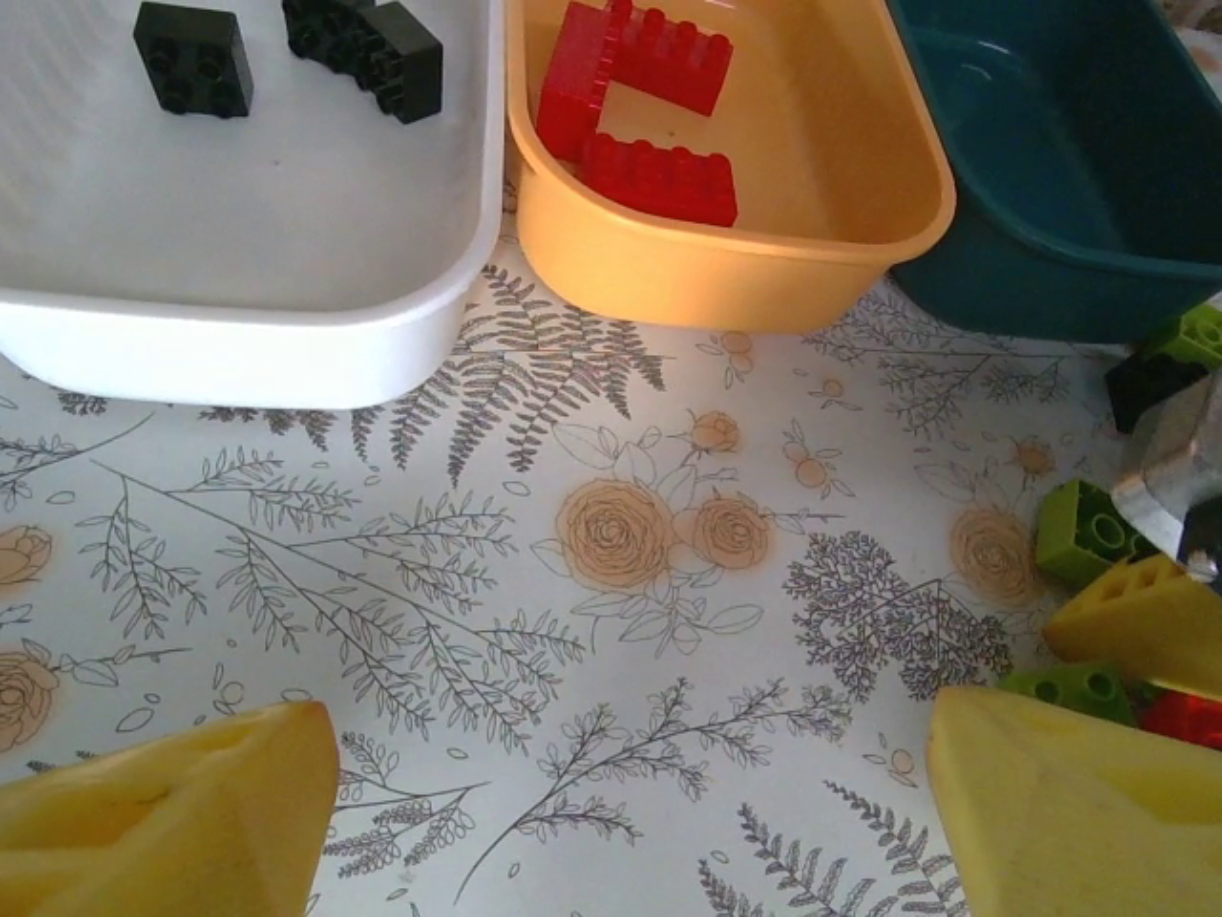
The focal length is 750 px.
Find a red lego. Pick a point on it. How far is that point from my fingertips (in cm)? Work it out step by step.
Where the fingertips would meet: at (631, 732), depth ≈ 9.4 cm
Red lego: at (676, 182), depth ≈ 29.5 cm
Ahead = object depth − fingertip depth = 29.5 − 9.4 = 20.1 cm
Right of the fingertips ≈ 2.2 cm
Down from the fingertips ≈ -14.5 cm
Total distance = √(ahead² + right² + down²) = √(20.1² + 2.2² + (-14.5)²) = 24.9 cm
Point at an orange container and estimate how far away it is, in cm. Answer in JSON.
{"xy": [821, 123], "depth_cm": 35.0}
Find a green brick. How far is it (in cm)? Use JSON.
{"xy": [1089, 688], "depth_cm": 22.9}
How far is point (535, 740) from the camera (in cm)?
21.4
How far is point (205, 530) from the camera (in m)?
0.22
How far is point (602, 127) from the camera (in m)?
0.33
